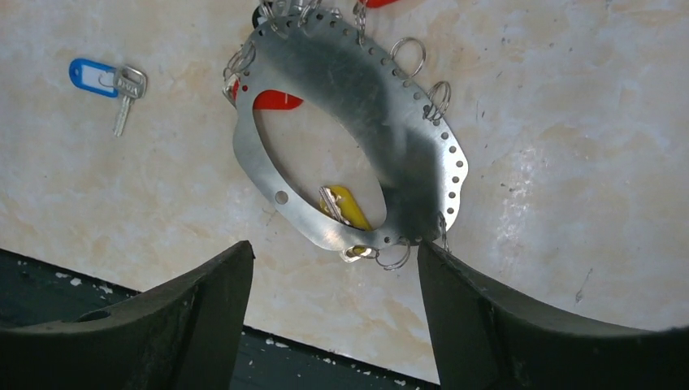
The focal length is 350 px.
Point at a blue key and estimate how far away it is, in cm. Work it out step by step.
Pixel: (92, 73)
Opposite edges: (90, 91), (98, 63)
Span in pixels = √((98 − 90)² + (91 − 63)²) = 29 px
Actual span ≈ 2.2 cm
Distance from the camera = focal length × actual span ÷ span in pixels = 350 × 2.2 ÷ 29 = 26.6 cm
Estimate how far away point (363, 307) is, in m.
0.241
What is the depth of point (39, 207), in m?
0.298
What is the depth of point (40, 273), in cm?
30.9
